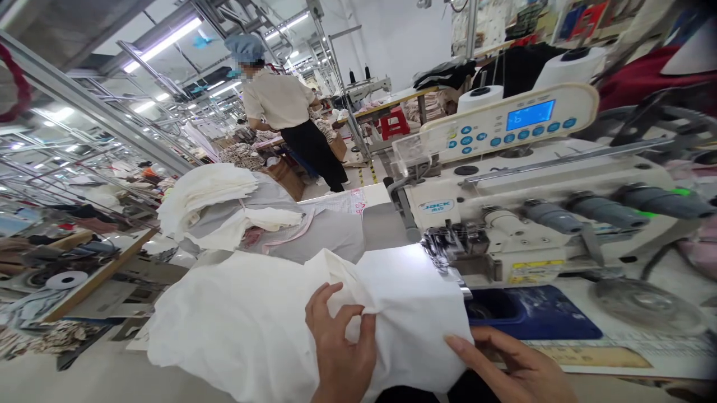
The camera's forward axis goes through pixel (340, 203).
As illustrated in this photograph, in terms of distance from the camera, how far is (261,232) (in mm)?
626

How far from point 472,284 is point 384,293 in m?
0.131

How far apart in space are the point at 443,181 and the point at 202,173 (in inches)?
22.90

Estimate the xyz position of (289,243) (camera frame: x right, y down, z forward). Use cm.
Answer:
(-15.0, 15.9, 52.2)

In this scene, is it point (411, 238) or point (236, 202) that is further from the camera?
point (236, 202)

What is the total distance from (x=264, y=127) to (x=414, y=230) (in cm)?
148.1

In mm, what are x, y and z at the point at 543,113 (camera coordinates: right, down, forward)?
(210, -122, 180)

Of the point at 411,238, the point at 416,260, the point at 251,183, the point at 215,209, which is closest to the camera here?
the point at 411,238

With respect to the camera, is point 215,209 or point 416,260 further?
point 215,209

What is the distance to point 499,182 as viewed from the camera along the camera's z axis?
185 mm

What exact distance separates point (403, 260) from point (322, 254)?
0.208m

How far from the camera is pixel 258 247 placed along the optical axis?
553 mm

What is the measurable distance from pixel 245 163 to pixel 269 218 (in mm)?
1579

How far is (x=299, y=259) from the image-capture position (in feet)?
1.469

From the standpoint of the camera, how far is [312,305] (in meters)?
0.247

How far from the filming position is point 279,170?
5.977 ft

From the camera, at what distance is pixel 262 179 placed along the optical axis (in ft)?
1.984

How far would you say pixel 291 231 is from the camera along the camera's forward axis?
22.17 inches

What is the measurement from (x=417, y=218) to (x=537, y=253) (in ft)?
0.493

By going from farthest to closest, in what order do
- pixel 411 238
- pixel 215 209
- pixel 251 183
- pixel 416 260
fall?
1. pixel 251 183
2. pixel 215 209
3. pixel 416 260
4. pixel 411 238

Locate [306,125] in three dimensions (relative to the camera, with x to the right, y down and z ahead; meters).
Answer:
(-0.263, -0.804, 1.392)

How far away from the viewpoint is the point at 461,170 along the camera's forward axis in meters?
0.212
